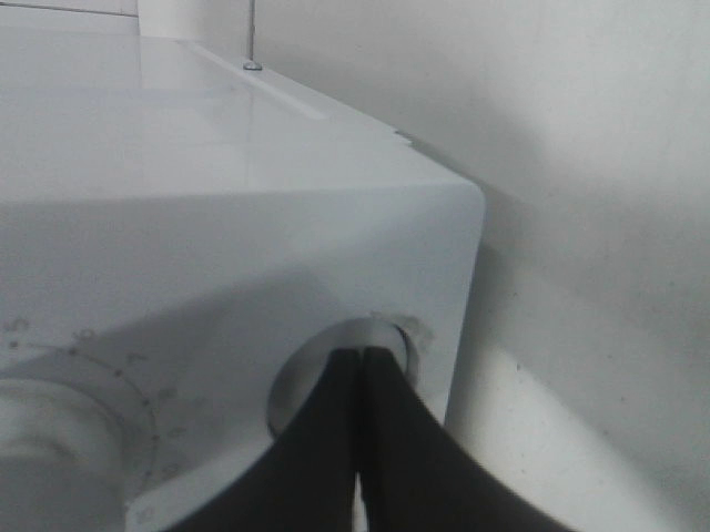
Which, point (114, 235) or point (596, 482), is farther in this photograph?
point (596, 482)

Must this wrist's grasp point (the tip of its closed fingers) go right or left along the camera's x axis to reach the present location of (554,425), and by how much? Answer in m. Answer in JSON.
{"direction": "right", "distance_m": 0.045}

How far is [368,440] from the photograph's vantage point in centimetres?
9.6

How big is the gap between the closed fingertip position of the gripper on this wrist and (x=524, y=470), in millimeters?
51

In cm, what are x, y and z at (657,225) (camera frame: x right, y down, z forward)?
(5.4, -0.4, 10.0)

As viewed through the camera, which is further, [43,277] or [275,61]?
[275,61]

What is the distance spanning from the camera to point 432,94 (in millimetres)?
164

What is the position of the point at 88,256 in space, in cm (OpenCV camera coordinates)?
(-4.1, 0.2, 8.6)

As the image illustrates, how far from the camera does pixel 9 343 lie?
85 millimetres

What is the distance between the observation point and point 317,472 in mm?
72

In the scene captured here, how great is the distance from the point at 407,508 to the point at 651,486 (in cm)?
6.6

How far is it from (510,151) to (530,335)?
0.045 m

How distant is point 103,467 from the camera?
0.084 metres

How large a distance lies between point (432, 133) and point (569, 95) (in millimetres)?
53

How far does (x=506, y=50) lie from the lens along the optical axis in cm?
13.4

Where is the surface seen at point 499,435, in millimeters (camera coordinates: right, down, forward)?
(38, 50, 146)

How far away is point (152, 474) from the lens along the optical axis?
0.342ft

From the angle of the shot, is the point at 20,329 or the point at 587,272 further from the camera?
the point at 587,272

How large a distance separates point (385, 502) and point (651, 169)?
0.074 m

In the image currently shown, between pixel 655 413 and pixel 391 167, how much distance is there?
0.069 metres

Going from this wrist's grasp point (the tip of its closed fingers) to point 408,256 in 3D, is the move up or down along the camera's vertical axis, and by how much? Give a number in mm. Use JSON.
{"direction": "up", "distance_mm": 29}

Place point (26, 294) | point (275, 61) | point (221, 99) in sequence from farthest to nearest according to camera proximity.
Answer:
point (275, 61) > point (221, 99) > point (26, 294)

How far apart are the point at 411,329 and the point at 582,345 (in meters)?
0.036

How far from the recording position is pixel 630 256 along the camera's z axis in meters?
0.106

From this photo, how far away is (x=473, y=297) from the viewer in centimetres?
15.2

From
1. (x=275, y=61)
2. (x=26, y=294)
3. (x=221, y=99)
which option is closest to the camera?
(x=26, y=294)

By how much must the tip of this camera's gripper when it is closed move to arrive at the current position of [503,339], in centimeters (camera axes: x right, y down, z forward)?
(3.8, -0.7, 2.2)
